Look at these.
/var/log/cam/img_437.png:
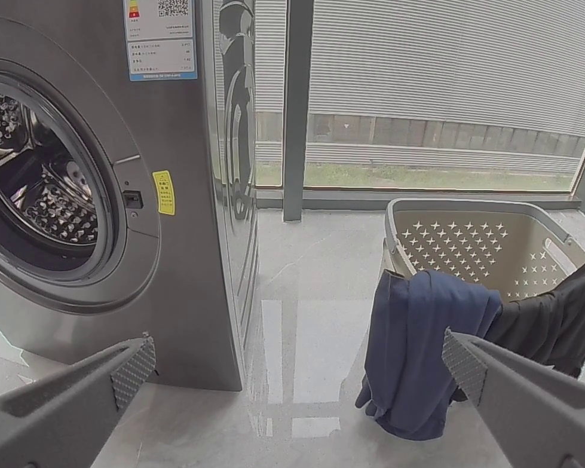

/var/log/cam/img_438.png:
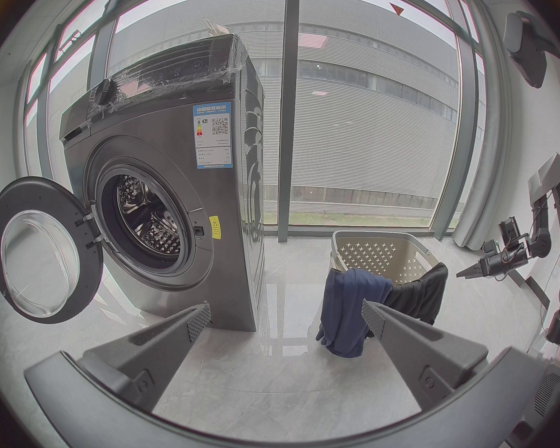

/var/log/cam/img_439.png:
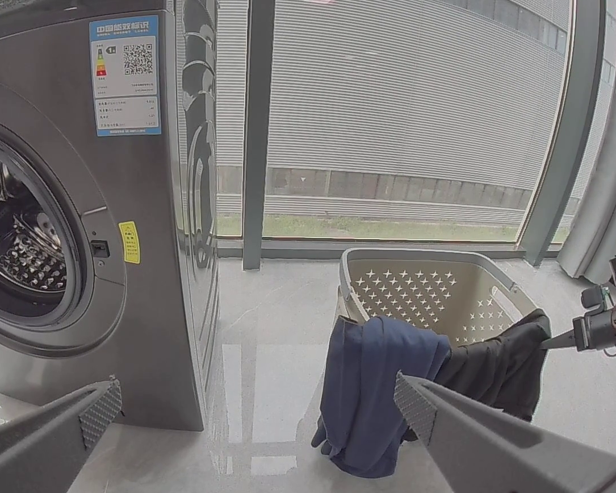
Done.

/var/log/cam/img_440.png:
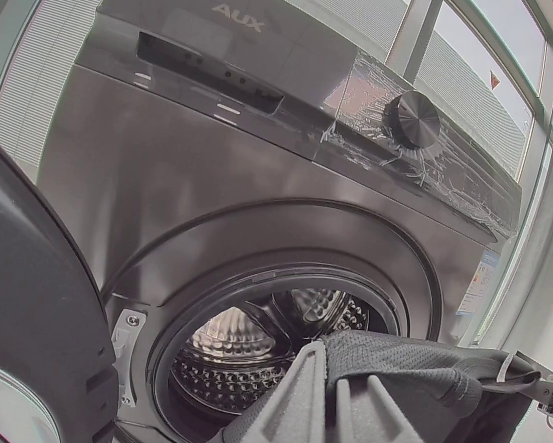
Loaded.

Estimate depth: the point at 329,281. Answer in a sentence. The distance between the camera and the point at 329,281 comes out to 10.2 inches.
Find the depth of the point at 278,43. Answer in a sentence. The estimated depth of the point at 278,43 from the camera is 7.2 inches.
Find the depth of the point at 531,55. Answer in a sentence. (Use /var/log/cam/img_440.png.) The point at 531,55 sits 43.5 inches from the camera.
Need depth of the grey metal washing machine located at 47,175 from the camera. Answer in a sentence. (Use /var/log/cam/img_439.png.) The distance between the camera and the grey metal washing machine located at 47,175 comes out to 9.5 inches.
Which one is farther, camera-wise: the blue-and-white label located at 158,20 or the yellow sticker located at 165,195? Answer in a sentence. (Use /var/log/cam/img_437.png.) Of the blue-and-white label located at 158,20 and the yellow sticker located at 165,195, the camera is farther from the yellow sticker.
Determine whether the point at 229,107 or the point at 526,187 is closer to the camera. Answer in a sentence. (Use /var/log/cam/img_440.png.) Depth-wise, of the point at 229,107 and the point at 526,187, the nearer is the point at 229,107.
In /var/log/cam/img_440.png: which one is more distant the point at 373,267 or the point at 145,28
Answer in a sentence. Out of the point at 373,267 and the point at 145,28, the one further from the camera is the point at 373,267.
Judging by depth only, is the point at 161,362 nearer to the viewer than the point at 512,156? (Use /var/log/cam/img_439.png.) yes
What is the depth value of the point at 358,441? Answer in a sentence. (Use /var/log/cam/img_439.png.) Along the camera's viewing axis, the point at 358,441 is 17.3 inches out.
